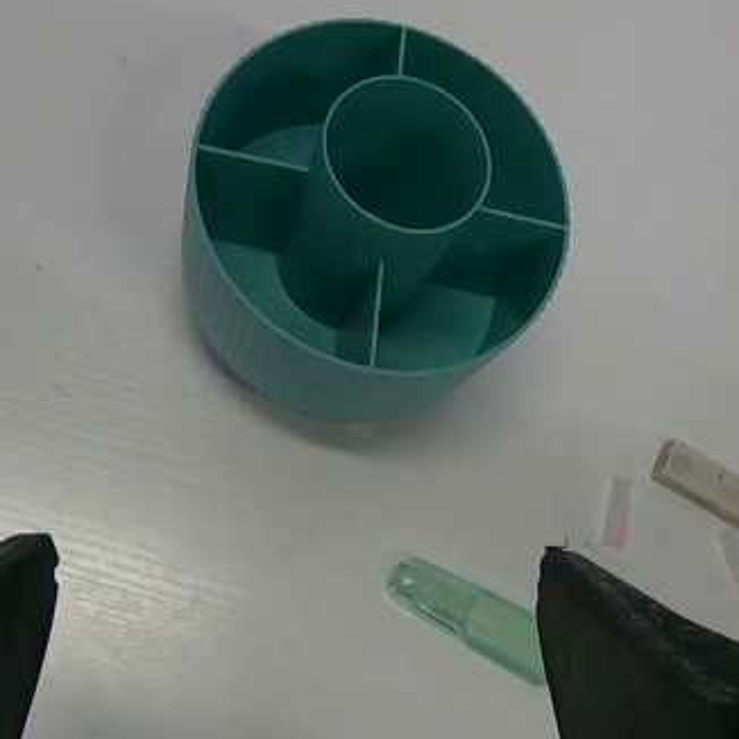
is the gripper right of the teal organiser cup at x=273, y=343 Yes.
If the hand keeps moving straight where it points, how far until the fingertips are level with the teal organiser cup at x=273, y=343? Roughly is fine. 0.16 m.
